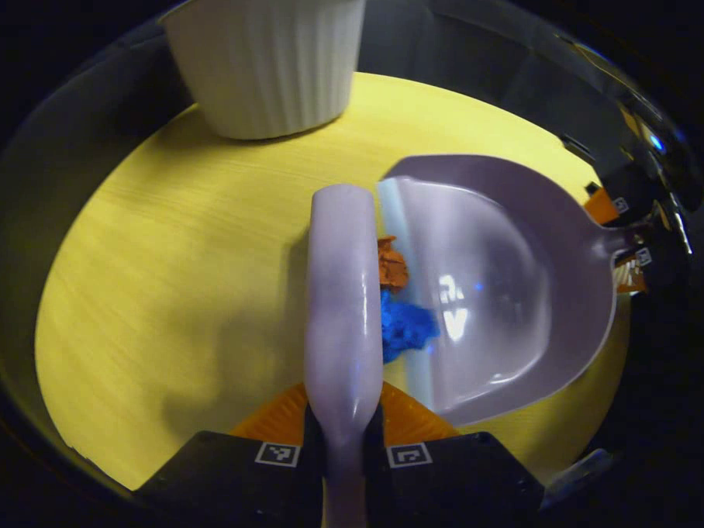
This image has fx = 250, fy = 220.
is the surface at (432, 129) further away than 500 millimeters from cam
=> no
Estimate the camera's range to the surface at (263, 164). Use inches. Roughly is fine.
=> Maybe 9 inches.
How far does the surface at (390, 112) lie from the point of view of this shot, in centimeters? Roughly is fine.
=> It's roughly 27 centimeters from the lens.
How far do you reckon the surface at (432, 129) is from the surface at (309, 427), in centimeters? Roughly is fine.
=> About 34 centimeters.
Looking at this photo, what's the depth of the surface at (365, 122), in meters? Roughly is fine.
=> It's roughly 0.26 meters from the lens.
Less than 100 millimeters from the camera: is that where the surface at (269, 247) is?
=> no
